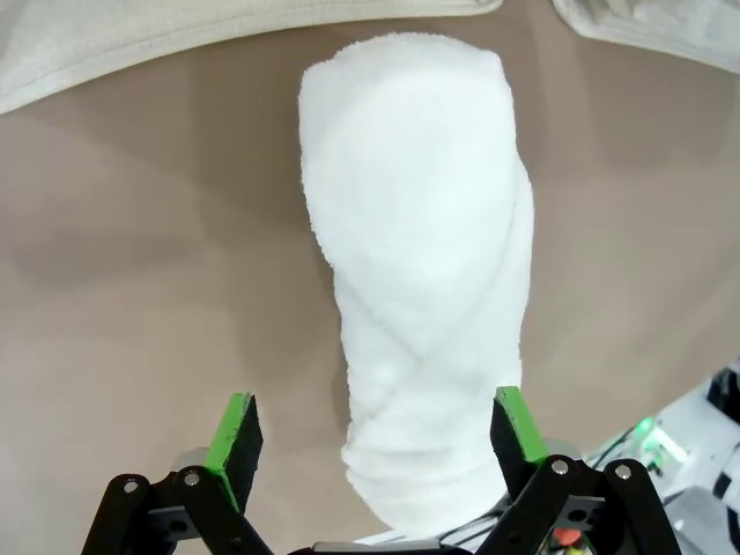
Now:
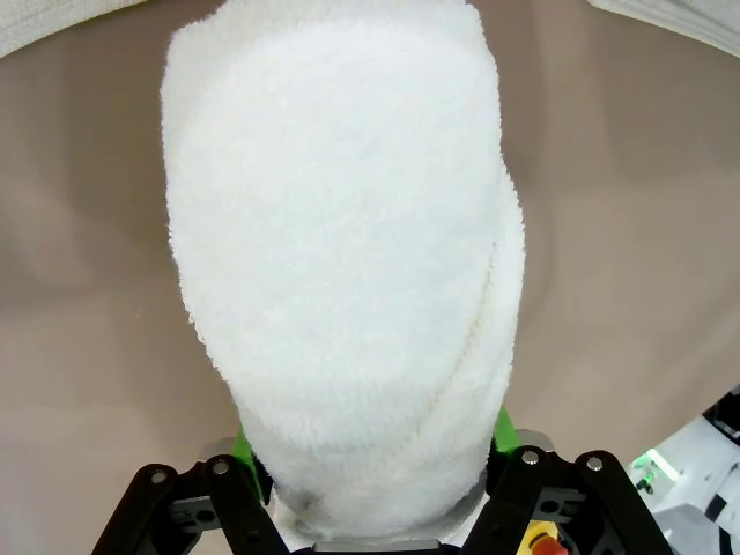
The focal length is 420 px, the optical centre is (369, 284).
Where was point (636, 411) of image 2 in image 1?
[636, 371]
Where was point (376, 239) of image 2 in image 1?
[448, 188]
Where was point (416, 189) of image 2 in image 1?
[469, 161]
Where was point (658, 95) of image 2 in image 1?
[636, 103]
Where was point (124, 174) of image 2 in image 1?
[243, 159]
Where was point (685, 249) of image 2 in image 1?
[667, 229]
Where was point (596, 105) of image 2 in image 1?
[584, 114]
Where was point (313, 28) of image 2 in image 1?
[412, 70]
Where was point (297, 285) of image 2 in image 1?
[403, 214]
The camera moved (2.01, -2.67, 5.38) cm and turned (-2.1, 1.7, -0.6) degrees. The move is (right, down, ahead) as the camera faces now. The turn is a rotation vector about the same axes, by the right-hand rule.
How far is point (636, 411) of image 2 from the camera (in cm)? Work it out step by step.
In image 1: (636, 371)
Lens distortion: too large to triangulate
Depth: about 24.2 cm
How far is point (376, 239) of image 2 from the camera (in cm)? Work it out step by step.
In image 1: (448, 188)
Lens distortion: small
With the camera's turn undone = (448, 188) rotated by (2.1, -1.7, 0.6) degrees = (437, 173)
Shift in y = 173 - 239 = -66 px
Pixels from centre = 173 - 284 = -111 px
Depth = (focal length * move down - pixels from centre * move ahead) / shift = (420 * (-2.67) - (-111) * 5.38) / (-66) = (-1121.4 - (-597.18)) / (-66) = -524.22 / (-66) = 7.9 cm
